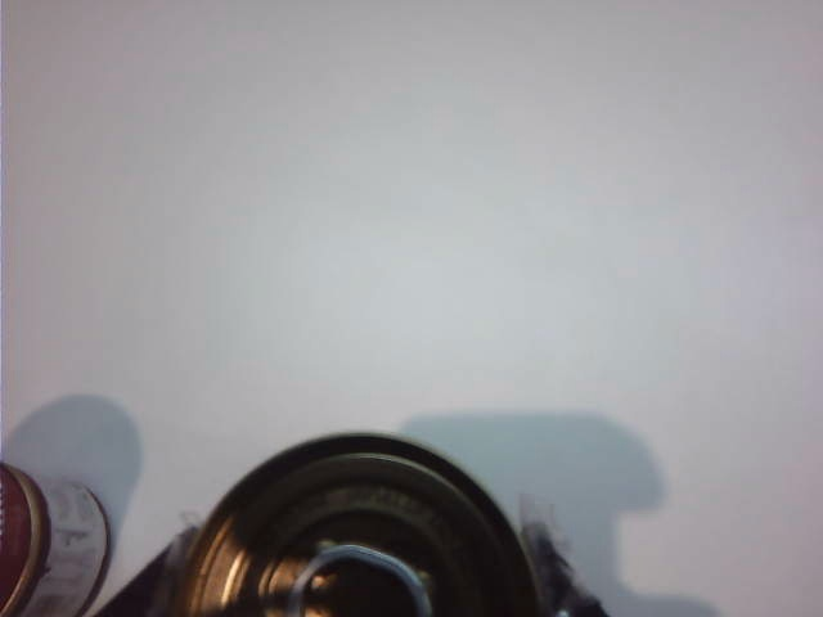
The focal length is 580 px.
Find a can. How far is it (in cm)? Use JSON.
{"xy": [364, 526], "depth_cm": 9.1}
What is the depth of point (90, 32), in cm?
30.3
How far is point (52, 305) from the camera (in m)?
0.24
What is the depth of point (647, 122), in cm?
23.7
